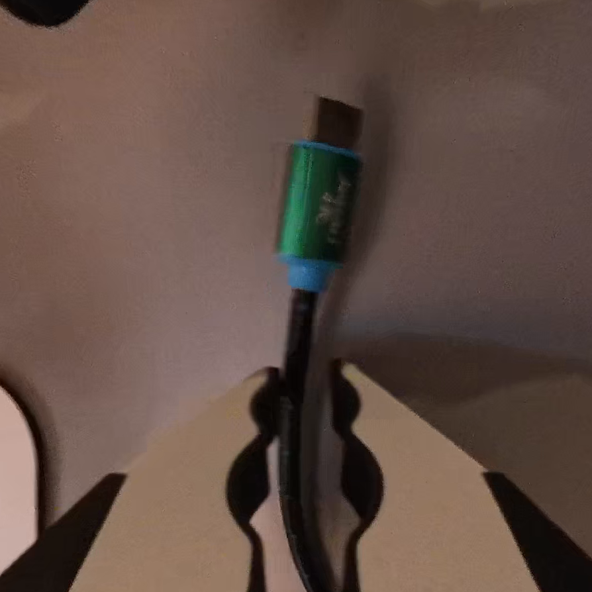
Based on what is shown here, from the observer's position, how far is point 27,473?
0.568ft

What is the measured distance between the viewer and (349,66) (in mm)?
158

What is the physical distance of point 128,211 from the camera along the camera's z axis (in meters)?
0.170

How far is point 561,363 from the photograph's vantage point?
0.470ft

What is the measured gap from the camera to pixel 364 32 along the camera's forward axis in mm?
157
